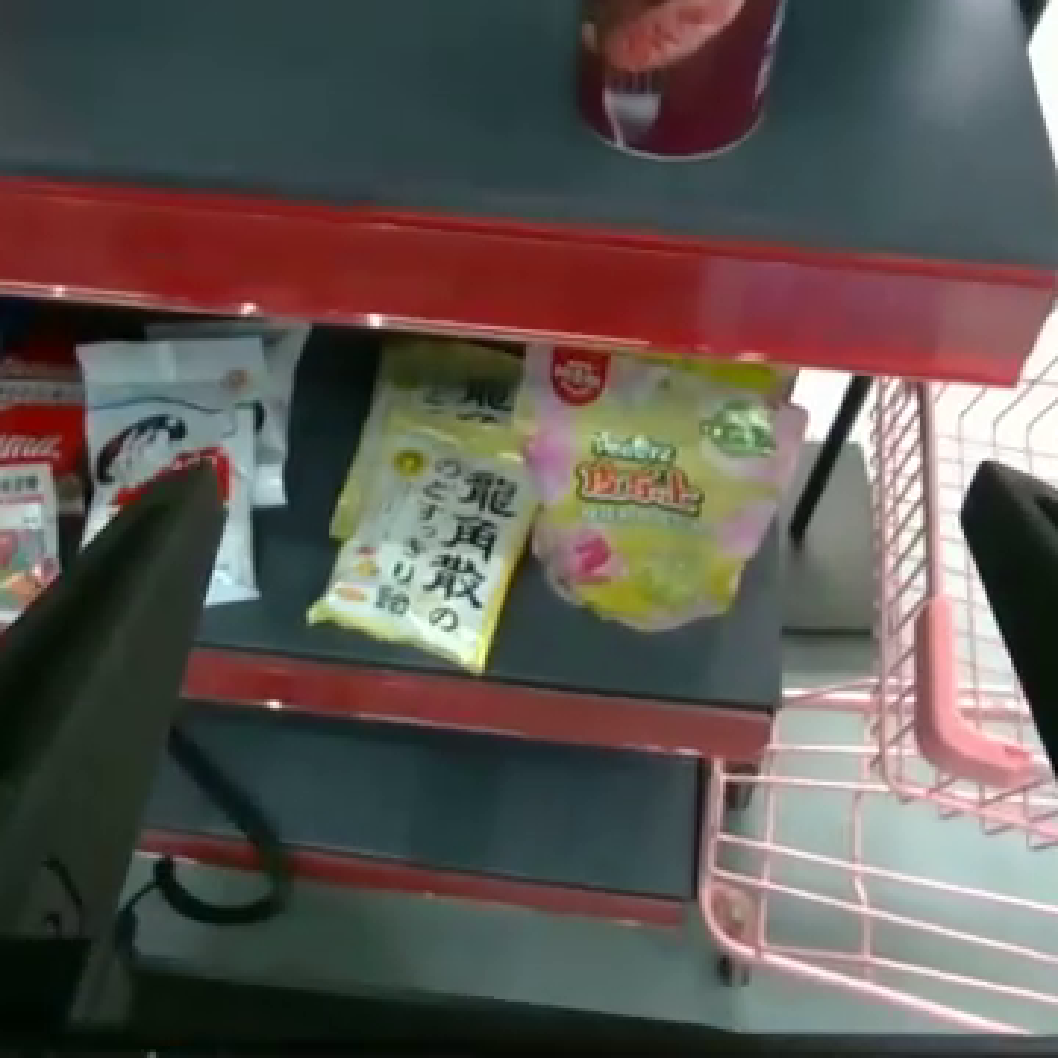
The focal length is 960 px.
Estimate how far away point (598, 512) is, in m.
0.629
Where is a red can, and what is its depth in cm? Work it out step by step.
Location: (677, 54)
Edge pixels: (580, 79), (768, 79)
Size in the image = 768 − 580 = 188 px
Physical size ≈ 5.8 cm
Depth = focal length × physical size / size in the image = 960 × 5.8 / 188 = 29.6 cm
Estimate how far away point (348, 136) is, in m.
0.326
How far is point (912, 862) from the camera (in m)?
1.028
